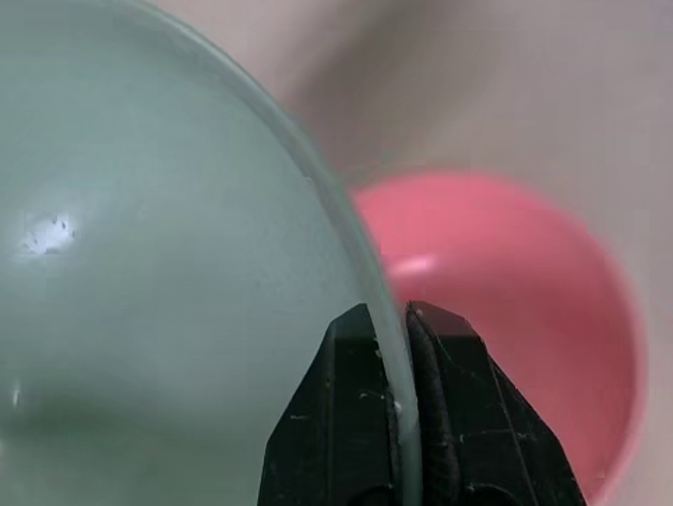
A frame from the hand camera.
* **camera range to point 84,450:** 126 mm
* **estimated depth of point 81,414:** 127 mm
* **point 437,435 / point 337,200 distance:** 32 mm
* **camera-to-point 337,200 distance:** 74 mm
